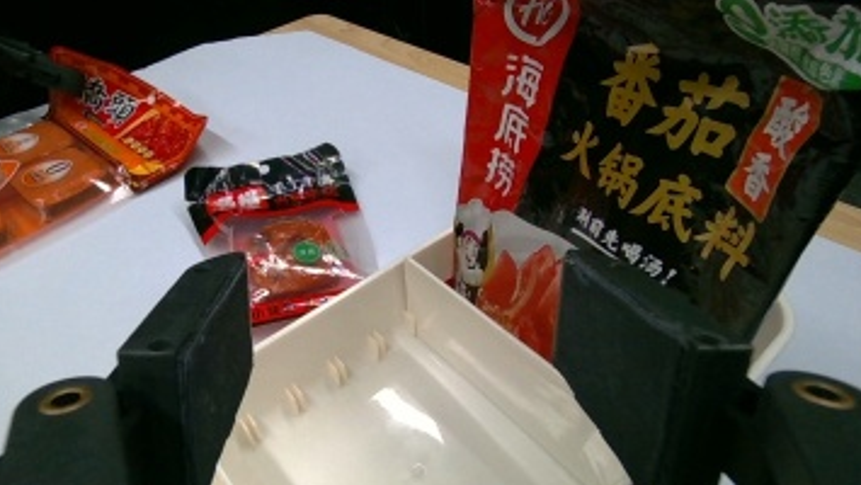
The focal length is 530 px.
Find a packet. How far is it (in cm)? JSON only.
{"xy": [270, 207], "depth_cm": 36.6}
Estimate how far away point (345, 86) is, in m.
0.518
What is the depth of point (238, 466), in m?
0.243
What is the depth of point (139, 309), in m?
0.324
